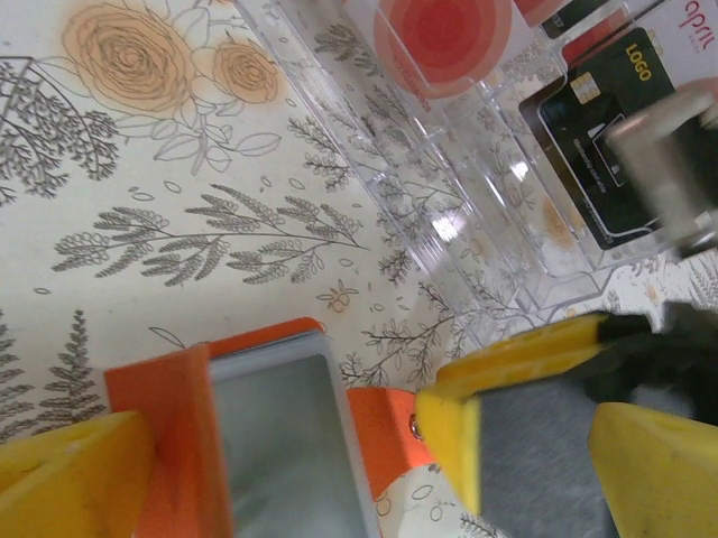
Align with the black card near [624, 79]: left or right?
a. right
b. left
a
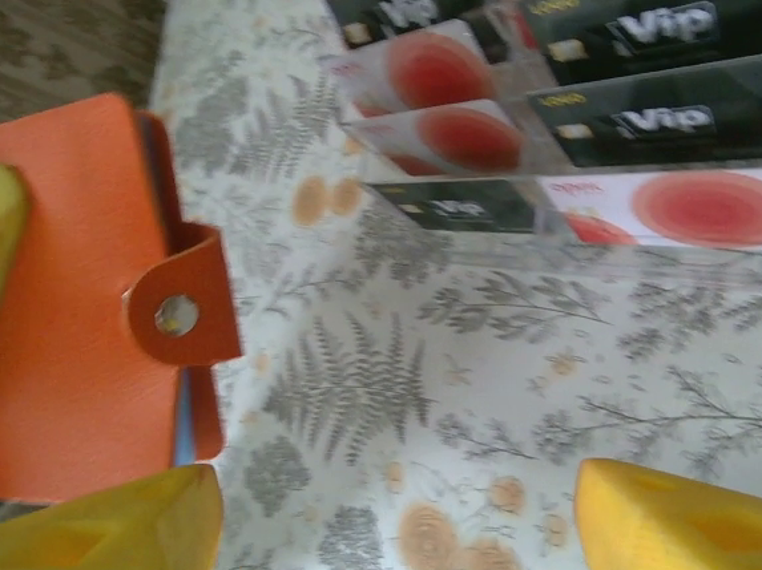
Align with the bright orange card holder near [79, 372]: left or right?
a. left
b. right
a
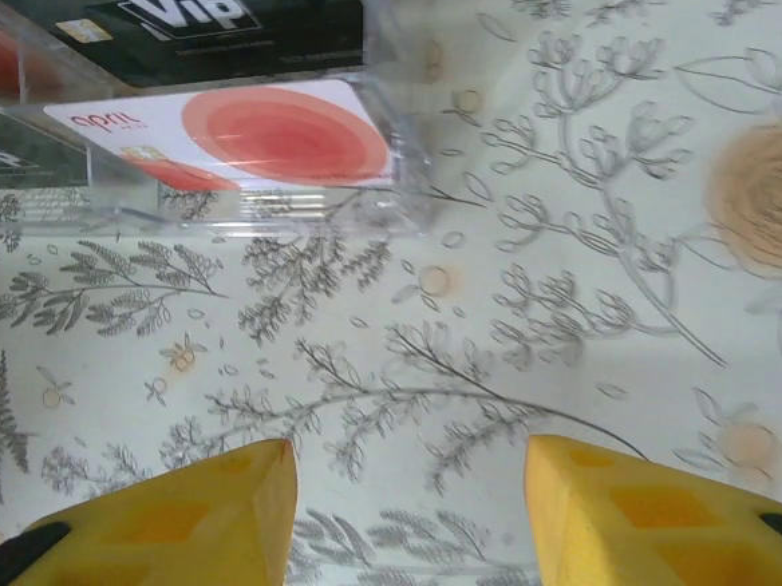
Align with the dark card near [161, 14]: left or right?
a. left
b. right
a
